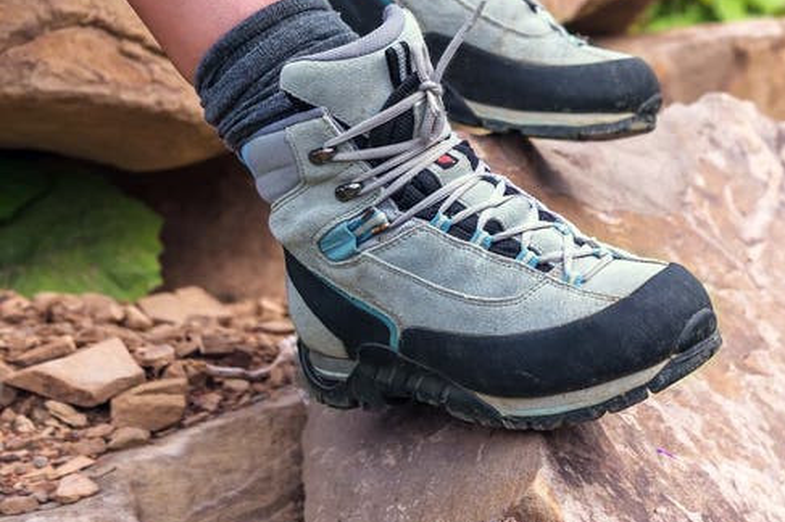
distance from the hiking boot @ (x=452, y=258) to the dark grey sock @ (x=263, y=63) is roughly 0.5 feet
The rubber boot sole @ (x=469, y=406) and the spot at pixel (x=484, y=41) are 0.9 feet apart.
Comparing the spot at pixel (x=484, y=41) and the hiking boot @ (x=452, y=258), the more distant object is the spot at pixel (x=484, y=41).
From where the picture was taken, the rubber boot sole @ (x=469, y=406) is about 3.9 feet away.
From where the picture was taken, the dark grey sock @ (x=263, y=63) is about 3.9 feet away.
